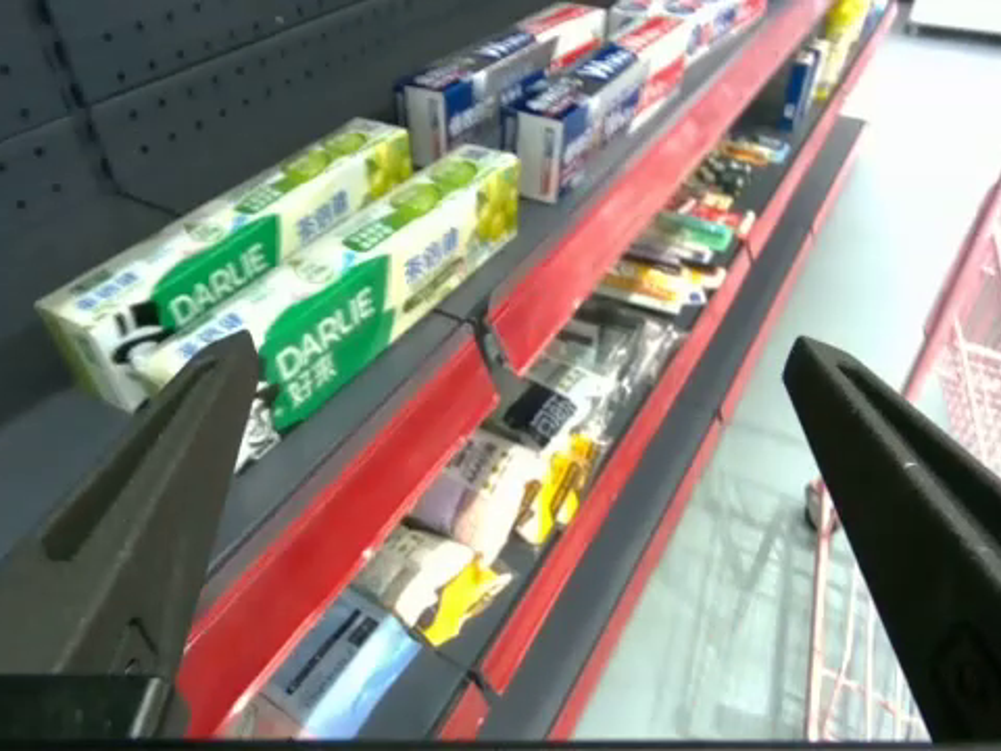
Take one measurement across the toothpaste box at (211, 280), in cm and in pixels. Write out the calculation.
True size ≈ 21.8 cm
Opposite edges: (70, 363), (409, 167)
Size in pixels = √((409 − 70)² + (363 − 167)²) = 392 px
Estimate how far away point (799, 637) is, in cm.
120.7
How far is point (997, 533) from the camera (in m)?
0.089
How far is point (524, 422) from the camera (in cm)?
74.5
